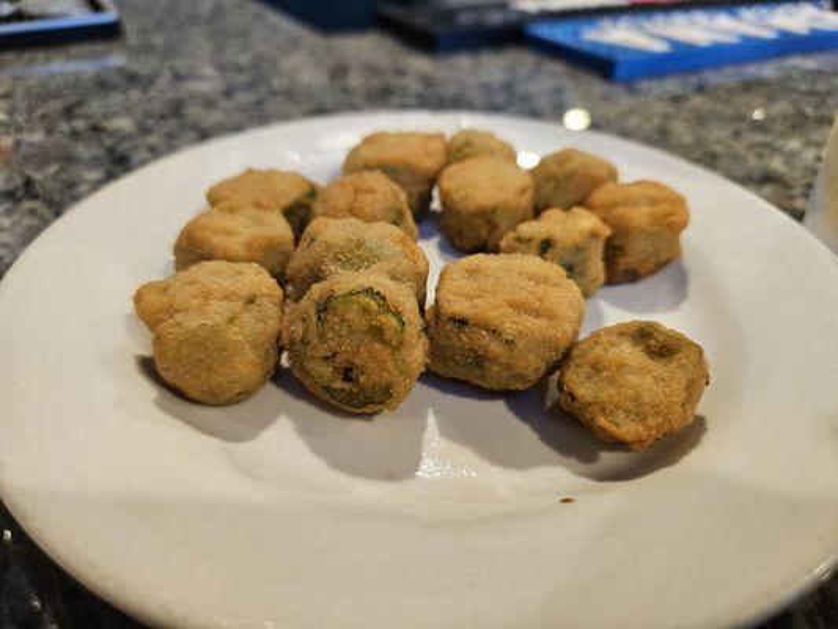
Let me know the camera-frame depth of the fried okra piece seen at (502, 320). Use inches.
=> 7.9 in.
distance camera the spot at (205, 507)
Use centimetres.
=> 16.8 cm.
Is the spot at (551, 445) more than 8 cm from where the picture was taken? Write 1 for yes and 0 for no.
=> 1
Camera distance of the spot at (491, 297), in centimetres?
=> 20.3 cm.
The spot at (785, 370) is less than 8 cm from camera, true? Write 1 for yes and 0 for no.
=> 0
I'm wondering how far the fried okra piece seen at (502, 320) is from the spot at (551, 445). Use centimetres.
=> 2.4 cm.
